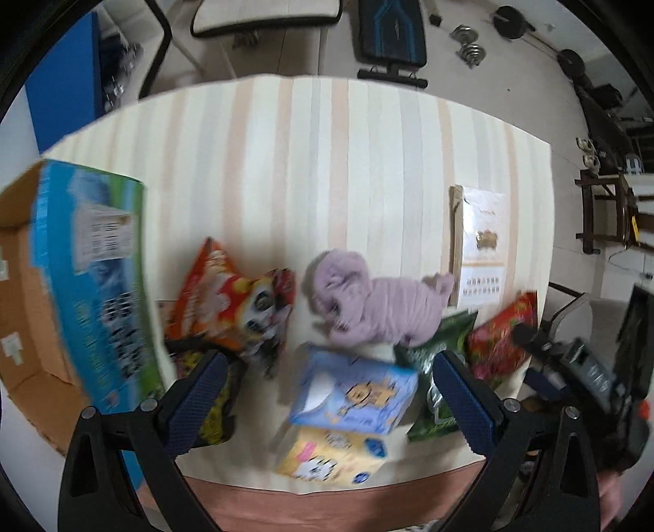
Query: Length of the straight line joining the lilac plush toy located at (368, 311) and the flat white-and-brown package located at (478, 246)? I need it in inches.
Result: 4.2 inches
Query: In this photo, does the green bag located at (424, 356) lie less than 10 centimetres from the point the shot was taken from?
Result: No
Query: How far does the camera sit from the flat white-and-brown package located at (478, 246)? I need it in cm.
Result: 17.7 centimetres
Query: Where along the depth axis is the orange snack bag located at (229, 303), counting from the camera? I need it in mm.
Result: 156 millimetres
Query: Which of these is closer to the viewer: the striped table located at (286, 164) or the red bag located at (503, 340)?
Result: The striped table
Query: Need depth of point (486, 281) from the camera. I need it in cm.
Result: 18.4 centimetres
